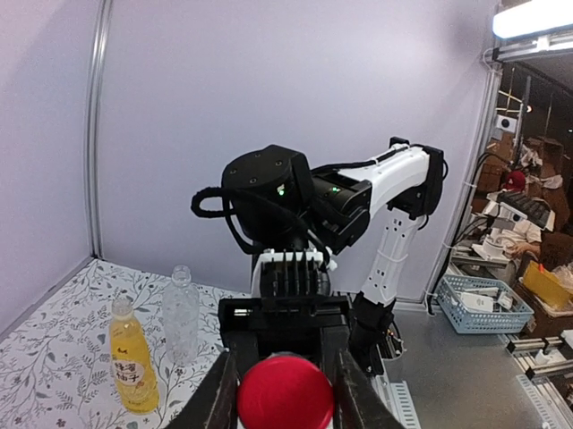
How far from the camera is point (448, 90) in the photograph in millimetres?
649

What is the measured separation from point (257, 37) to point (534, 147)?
165.70 inches

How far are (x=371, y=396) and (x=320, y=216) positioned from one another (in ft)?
0.734

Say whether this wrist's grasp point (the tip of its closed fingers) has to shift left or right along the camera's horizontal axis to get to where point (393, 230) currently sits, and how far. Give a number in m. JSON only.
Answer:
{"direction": "right", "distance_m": 0.196}

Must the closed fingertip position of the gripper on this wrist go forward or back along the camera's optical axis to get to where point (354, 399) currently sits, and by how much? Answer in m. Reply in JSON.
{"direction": "back", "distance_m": 0.030}

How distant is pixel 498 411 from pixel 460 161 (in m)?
0.618

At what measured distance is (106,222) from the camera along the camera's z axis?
808 mm

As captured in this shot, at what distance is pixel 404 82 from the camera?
65.3 centimetres

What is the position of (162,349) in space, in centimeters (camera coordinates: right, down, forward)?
(-24.2, 27.7, 53.7)

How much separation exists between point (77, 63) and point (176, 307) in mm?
642

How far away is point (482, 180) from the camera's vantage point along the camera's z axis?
702mm

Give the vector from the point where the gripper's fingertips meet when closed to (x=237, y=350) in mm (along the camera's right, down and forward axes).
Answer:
(-31, 42, 96)

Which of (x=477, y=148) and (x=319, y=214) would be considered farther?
(x=477, y=148)

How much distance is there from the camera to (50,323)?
501 mm

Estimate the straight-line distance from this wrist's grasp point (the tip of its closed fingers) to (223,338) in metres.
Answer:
0.120

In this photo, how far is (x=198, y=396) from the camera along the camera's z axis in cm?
6.5

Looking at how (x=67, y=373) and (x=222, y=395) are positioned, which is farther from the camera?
(x=67, y=373)

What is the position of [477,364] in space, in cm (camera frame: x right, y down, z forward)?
(48.2, 38.1, 58.7)

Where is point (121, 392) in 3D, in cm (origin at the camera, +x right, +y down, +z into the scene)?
(-24.7, 27.8, 36.4)

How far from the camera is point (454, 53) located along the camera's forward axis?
0.617 meters

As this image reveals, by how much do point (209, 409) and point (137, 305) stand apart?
69.1 cm

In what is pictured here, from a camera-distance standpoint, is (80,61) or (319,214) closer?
(319,214)

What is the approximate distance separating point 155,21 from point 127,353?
2.429 ft

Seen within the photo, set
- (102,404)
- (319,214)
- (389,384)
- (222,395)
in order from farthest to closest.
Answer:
(389,384), (102,404), (319,214), (222,395)

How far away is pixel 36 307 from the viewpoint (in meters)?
0.526

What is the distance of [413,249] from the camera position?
0.790 m

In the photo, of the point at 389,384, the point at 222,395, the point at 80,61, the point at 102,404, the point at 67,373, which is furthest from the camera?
the point at 80,61
